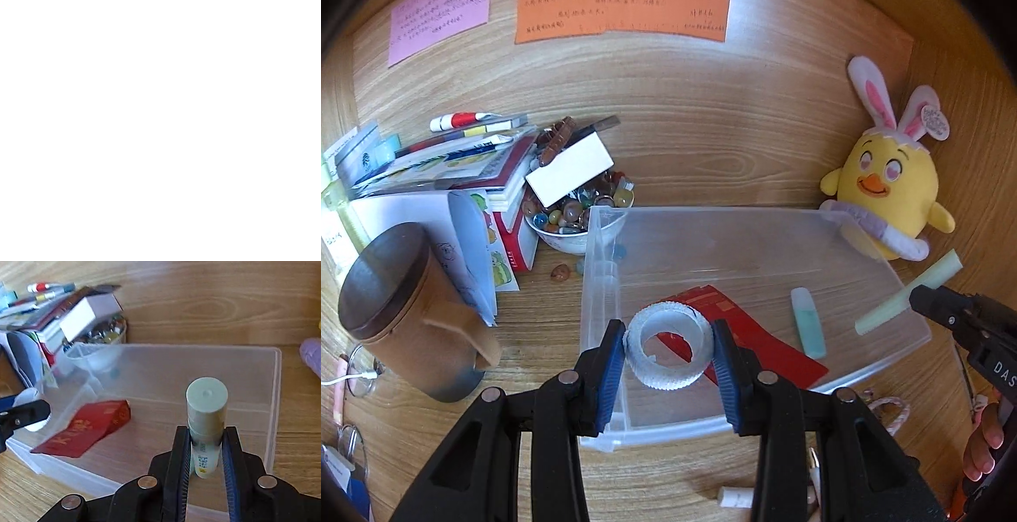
**Question:** hey which is further back, the point at (141, 503) or the point at (217, 403)
Reply in plain English.
**Answer:** The point at (217, 403) lies farther out.

**Question:** What is the distance between the camera and the tube at pixel (205, 412), in mm? Reply in plain English.
**Answer:** The depth is 90 millimeters.

**Question:** Tell me how far into the scene the point at (84, 440) sits, measured from the camera. I need it in mm. Reply in plain English.
**Answer:** Close to 206 millimeters.

**Question:** Tell which is farther away: the point at (163, 504) or the point at (306, 345). Reply in plain English.
**Answer:** The point at (306, 345) lies farther out.

